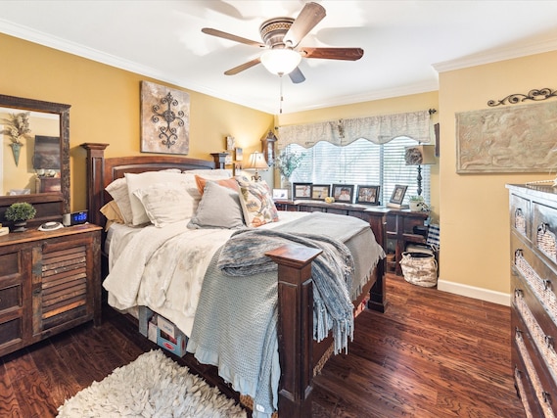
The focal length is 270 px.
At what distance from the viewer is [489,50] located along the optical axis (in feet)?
8.90

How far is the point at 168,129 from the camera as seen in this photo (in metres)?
3.24

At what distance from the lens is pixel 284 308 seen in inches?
47.1

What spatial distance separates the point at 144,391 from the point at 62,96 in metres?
2.51

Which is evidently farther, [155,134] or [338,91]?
[338,91]

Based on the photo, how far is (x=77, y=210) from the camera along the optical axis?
2.54 metres

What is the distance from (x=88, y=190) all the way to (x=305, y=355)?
2.50 meters

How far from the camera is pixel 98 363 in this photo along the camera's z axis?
1811mm

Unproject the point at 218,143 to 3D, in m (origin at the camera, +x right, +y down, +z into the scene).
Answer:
(-0.89, -0.96, 4.00)

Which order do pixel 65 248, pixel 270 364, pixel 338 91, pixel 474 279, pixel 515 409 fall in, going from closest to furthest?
pixel 270 364
pixel 515 409
pixel 65 248
pixel 474 279
pixel 338 91

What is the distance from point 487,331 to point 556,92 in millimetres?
2204

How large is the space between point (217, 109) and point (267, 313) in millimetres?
3400

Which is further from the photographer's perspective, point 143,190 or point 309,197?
point 309,197

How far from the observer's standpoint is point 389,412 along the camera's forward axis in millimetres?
1518

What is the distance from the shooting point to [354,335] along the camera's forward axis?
89.4 inches

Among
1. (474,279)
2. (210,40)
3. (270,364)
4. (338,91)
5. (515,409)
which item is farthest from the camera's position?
(338,91)

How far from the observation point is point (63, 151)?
2341mm

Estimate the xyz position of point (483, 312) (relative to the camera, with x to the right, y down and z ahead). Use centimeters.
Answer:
(191, 98, 267)

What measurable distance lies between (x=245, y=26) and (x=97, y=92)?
1610mm

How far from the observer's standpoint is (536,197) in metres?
1.14

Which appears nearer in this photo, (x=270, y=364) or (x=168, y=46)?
(x=270, y=364)

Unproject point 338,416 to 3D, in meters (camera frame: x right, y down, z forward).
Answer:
(0.31, 1.10, 1.47)

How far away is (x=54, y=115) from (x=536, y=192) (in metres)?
3.27
